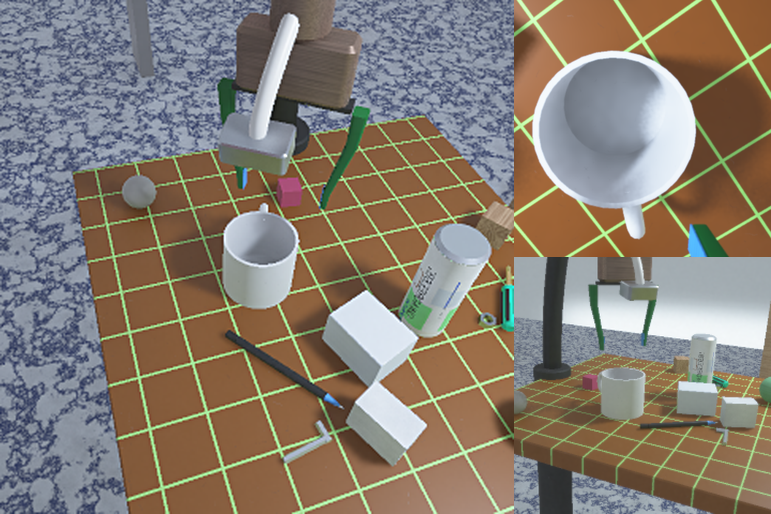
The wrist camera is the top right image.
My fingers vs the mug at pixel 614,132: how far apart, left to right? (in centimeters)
Close to 1.4 cm right.
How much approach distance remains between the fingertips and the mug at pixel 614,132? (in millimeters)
113 mm in the pointing direction.
